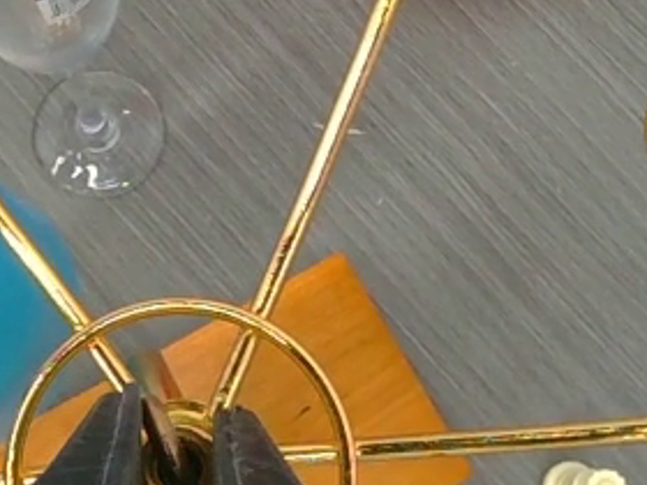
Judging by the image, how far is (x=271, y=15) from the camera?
1.728ft

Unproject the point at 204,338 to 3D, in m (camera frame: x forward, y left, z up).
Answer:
(0.454, 0.055, -0.044)

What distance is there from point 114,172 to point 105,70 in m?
0.06

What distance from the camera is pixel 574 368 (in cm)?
49.5

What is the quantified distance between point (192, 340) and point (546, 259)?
180mm

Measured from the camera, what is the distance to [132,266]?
48.9 centimetres

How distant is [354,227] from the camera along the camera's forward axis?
503 millimetres

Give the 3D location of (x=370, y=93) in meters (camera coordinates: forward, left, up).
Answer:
(0.520, -0.022, 0.075)

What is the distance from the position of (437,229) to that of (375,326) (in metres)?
0.07

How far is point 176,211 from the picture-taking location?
1.633ft

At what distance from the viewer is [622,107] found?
0.53m

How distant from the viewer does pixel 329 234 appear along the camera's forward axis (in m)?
0.50

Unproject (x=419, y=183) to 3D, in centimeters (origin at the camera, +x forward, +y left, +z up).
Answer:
(51.1, -4.6, 2.9)

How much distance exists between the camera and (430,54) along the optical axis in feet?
1.73

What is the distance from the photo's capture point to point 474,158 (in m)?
0.52
